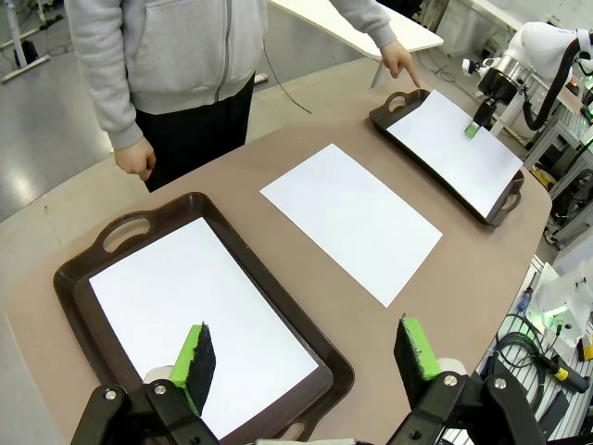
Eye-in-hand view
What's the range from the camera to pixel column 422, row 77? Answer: Along the camera's viewing axis, pixel column 422, row 77 is 281.6 cm out.
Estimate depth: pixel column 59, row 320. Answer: Pixel column 59, row 320 lies at roughly 40.3 cm from the camera.
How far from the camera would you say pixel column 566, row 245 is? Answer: The distance between the lens and pixel column 566, row 245 is 183.4 cm.
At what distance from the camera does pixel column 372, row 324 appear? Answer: Pixel column 372, row 324 is at a depth of 49.5 cm.
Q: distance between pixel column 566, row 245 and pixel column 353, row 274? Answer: In the real scene, pixel column 566, row 245 and pixel column 353, row 274 are separated by 227.5 cm, point to point.
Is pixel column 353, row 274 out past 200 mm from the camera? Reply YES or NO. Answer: YES
